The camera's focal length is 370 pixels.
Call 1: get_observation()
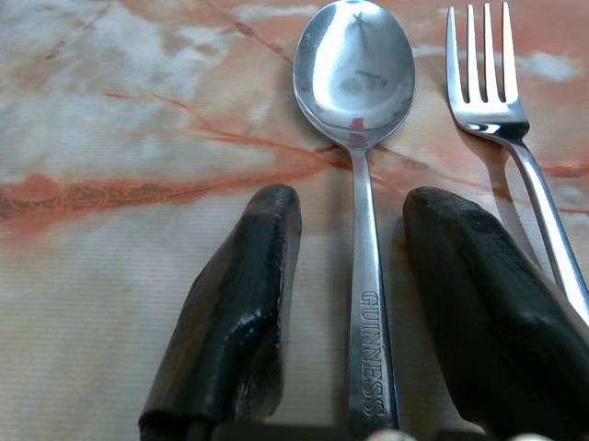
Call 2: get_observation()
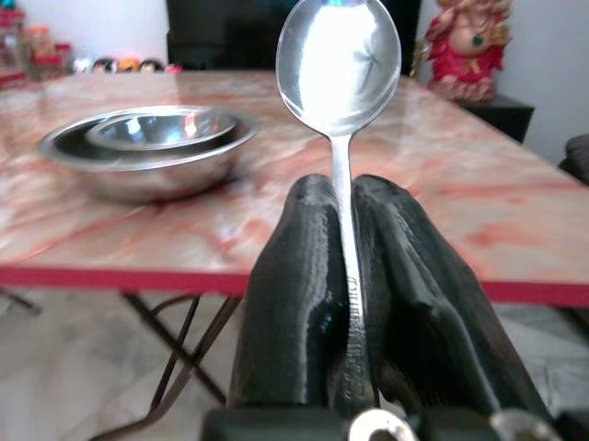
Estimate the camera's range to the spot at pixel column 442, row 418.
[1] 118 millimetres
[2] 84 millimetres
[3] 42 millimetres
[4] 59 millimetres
4
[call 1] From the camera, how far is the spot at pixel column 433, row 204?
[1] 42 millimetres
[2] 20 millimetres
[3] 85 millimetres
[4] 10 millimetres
3
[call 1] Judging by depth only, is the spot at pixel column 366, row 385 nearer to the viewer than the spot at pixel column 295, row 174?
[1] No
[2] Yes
2
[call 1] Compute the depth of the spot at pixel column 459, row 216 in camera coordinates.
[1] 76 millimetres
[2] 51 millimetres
1
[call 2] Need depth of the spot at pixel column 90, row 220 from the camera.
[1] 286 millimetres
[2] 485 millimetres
1
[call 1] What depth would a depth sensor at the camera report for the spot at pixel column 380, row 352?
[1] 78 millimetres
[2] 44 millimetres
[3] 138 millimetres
1
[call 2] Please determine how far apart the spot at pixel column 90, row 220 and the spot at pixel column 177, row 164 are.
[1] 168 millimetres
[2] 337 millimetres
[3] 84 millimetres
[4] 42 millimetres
3
